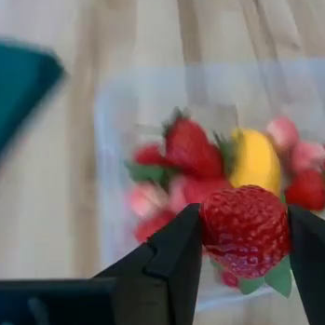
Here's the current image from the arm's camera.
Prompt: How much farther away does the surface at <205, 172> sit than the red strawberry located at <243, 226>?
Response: 11.4 centimeters

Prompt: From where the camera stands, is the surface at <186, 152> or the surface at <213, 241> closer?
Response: The surface at <213, 241>

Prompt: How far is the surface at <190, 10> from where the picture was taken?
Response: 33.6 centimeters

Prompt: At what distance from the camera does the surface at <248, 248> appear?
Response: 8.8 centimeters

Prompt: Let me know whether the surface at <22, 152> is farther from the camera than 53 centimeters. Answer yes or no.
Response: No

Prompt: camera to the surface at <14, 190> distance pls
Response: 24.8 centimeters

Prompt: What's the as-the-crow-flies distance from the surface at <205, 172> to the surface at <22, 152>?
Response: 15.2 centimeters

